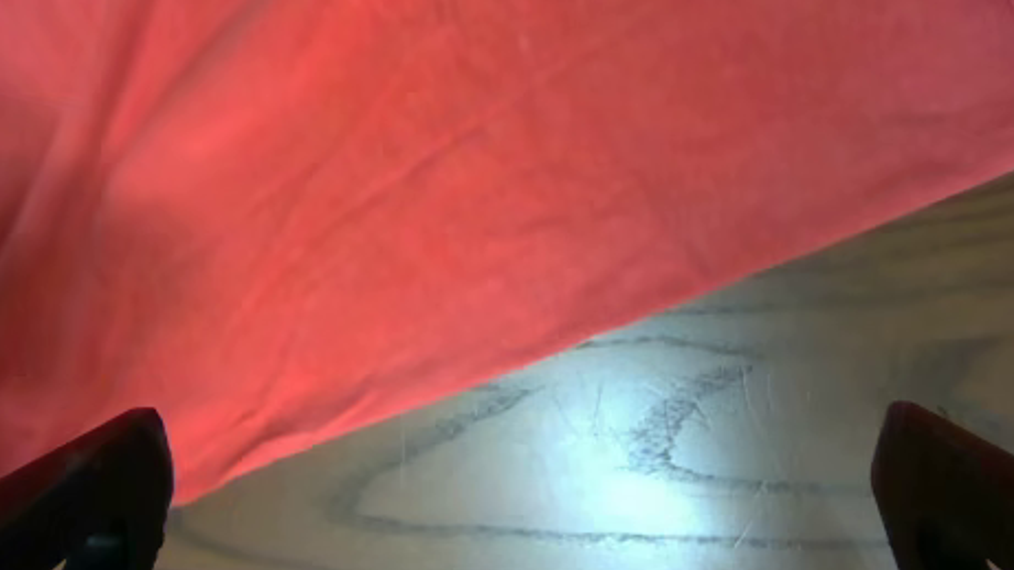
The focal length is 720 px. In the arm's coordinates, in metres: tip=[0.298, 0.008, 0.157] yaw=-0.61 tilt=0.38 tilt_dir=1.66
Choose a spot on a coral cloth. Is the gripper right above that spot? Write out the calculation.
Coral cloth: at (335, 97)
Going straight down, the gripper lands at: (638, 238)
Error right in the picture ~ -0.118 m
Error up in the picture ~ 0.050 m
Picture right, in the arm's axes = (cos(yaw), sin(yaw)) = (cos(-0.61), sin(-0.61)) = (0.820, -0.573)
Picture up, in the arm's axes = (-sin(yaw), cos(yaw)) = (0.573, 0.820)
Move = error right * picture right + error up * picture up = -0.118 * (0.820, -0.573) + 0.050 * (0.573, 0.820) = (-0.068, 0.109) m
Target = tip + move = (0.298, 0.008) + (-0.068, 0.109) = (0.230, 0.117) m
Length of the move = sqrt((-0.068)**2 + 0.109**2) = 0.128 m
Lined up (within 0.02 m)? 0.128 >= 0.02, so no
